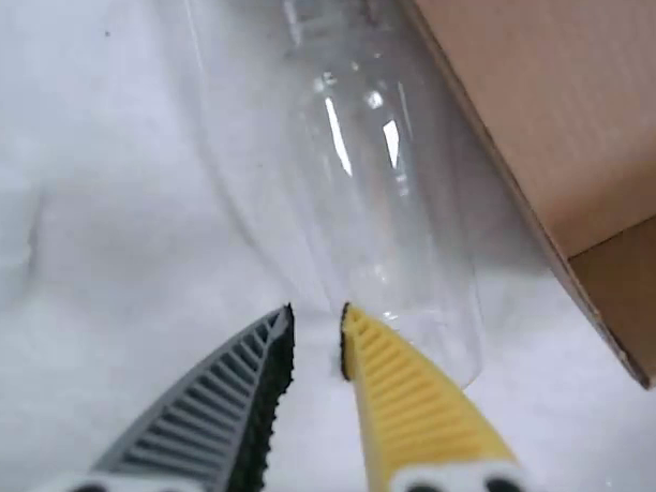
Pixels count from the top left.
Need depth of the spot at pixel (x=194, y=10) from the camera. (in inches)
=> 4.8 inches
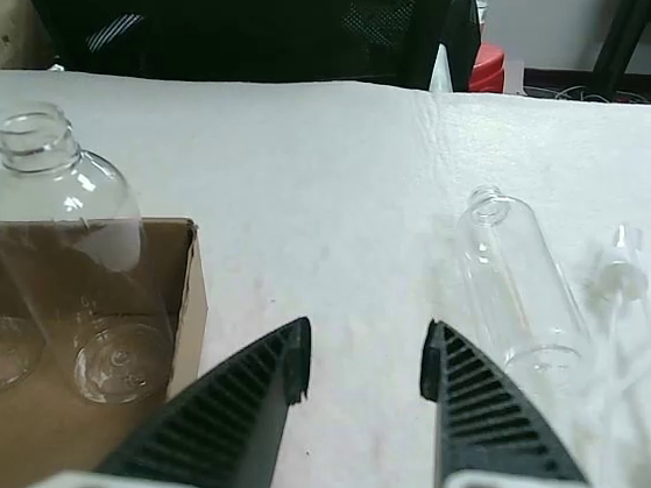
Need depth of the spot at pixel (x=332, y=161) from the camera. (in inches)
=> 13.8 inches
